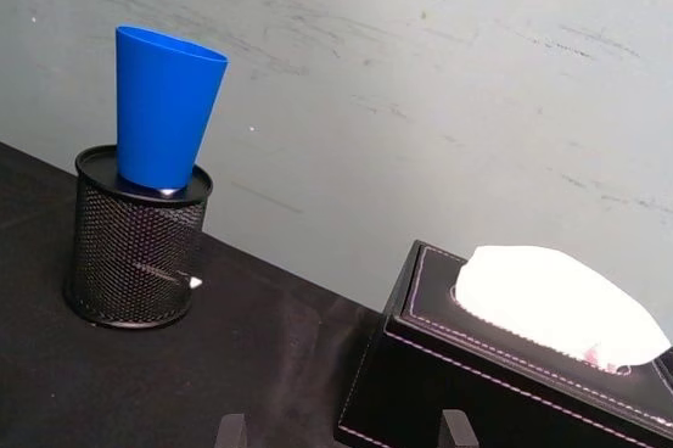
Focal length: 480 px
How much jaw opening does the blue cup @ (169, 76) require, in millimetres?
~51 mm
